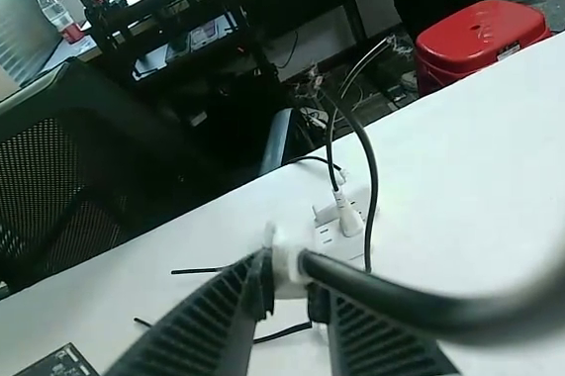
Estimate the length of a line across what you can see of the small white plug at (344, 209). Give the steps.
Physical size ~ 3.7 cm
Edge pixels: (335, 191), (357, 234)
Apparent size = sqrt((357 - 335)**2 + (234 - 191)**2) = 48 px
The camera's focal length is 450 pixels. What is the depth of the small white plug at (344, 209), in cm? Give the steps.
Depth = focal length * physical size / apparent size = 450 * 3.7 / 48 = 34.7 cm
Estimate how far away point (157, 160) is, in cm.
52.3
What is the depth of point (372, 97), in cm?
152.6
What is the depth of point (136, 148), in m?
0.509
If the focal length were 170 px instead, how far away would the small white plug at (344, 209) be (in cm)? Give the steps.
Depth = focal length * physical size / apparent size = 170 * 3.7 / 48 = 13.1 cm
